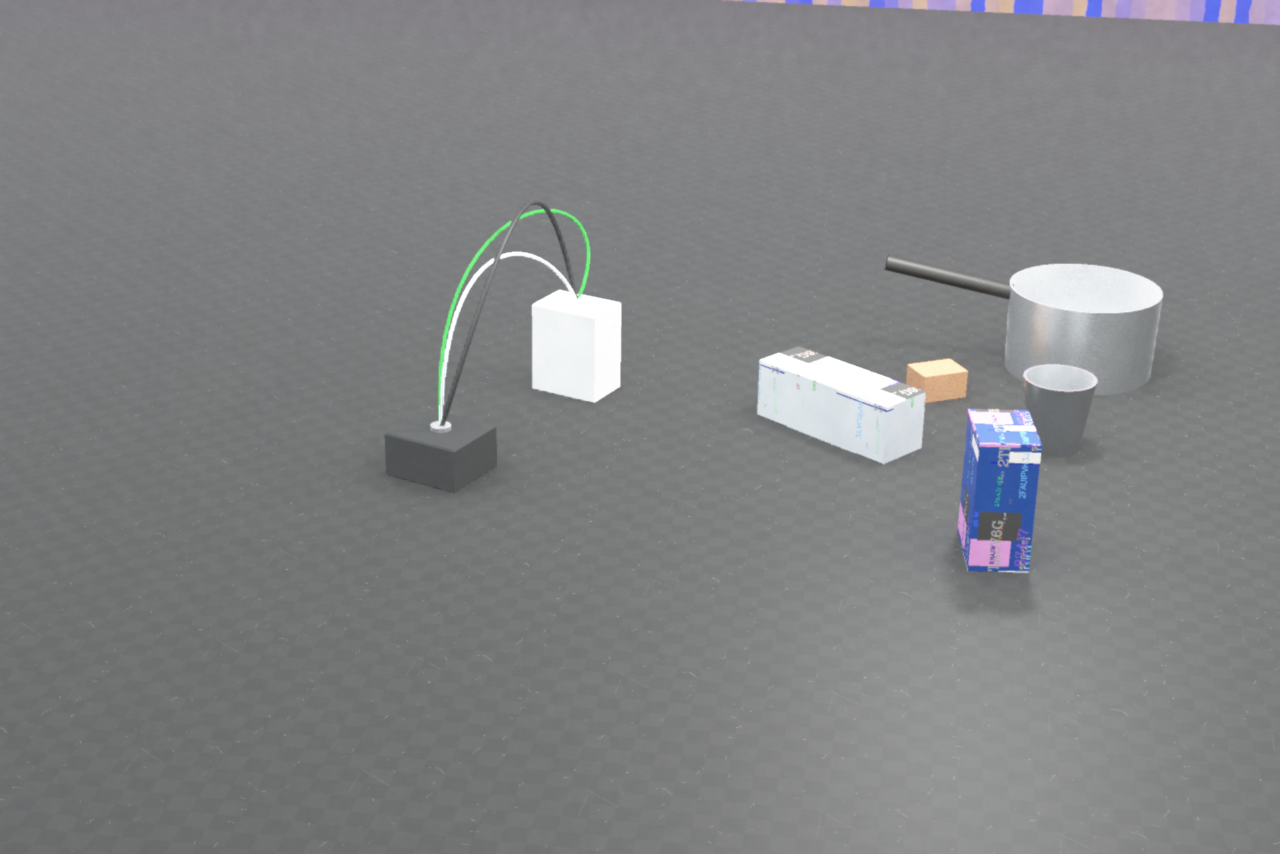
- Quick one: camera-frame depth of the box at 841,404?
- 8.0 feet
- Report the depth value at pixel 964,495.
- 7.2 feet
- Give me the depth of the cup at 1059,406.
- 7.8 feet
